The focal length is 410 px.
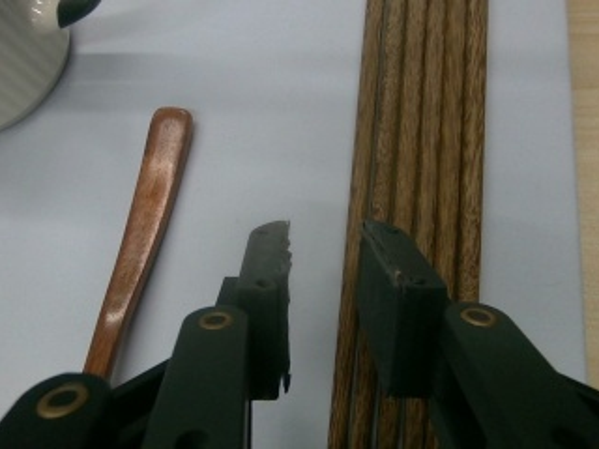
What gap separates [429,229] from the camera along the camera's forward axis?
122 mm

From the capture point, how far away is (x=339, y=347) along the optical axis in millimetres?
120

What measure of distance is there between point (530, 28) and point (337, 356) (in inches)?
5.11

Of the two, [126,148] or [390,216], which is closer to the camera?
[390,216]

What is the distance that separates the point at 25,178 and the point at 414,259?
15.8 centimetres

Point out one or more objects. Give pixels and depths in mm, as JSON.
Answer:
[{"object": "spoon handle", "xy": [143, 225], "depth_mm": 138}]

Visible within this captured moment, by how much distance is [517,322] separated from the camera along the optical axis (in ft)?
0.380

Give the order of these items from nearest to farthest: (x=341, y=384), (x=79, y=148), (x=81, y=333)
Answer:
(x=341, y=384)
(x=81, y=333)
(x=79, y=148)

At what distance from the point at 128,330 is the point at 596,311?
0.499ft

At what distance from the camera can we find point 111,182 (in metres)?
0.154

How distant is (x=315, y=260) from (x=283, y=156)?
0.130 ft

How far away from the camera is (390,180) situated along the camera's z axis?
12.9 cm

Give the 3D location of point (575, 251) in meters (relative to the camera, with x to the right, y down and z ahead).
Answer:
(0.080, 0.008, 0.119)

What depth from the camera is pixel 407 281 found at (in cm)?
7.4

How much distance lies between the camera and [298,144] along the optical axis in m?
0.145

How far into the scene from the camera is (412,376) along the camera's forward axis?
7.7 centimetres

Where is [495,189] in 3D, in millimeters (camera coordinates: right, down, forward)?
(61, -11, 128)

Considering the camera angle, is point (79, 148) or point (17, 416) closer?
point (17, 416)
